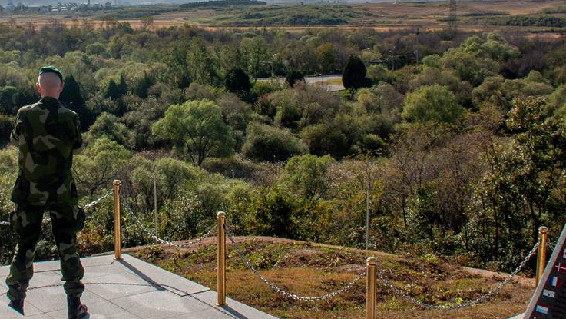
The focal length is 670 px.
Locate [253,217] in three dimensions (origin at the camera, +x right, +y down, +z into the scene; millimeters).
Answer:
(-791, 1483, 17374)

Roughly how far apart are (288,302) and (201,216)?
1387 centimetres

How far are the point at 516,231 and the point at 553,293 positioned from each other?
12298 mm

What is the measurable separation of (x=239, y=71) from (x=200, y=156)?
74.0 feet

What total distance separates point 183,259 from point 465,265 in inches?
224

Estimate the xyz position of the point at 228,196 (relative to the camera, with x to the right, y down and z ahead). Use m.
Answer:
(-2.15, 1.43, 26.30)

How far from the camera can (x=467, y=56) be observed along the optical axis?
79369 millimetres

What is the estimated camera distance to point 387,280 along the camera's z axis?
10.1m

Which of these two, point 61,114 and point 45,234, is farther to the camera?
point 45,234

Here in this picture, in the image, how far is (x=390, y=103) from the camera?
6257cm

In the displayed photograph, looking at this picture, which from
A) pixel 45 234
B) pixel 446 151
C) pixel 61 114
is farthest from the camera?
pixel 446 151

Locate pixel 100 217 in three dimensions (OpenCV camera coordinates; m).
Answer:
(-5.79, 1.85, 21.02)

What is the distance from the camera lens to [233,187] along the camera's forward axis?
28.9 metres

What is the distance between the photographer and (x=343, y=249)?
38.6 ft

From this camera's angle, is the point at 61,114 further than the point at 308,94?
No

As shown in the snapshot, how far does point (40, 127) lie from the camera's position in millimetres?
5908

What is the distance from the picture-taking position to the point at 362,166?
28.6 meters

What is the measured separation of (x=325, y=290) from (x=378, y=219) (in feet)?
43.6

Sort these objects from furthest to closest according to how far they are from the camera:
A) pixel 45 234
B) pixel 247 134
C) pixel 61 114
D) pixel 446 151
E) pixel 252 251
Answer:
pixel 247 134 → pixel 446 151 → pixel 45 234 → pixel 252 251 → pixel 61 114

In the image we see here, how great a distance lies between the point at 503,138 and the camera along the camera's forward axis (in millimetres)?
26522

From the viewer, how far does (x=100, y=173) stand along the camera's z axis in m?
30.0

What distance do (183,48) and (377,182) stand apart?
5682 cm
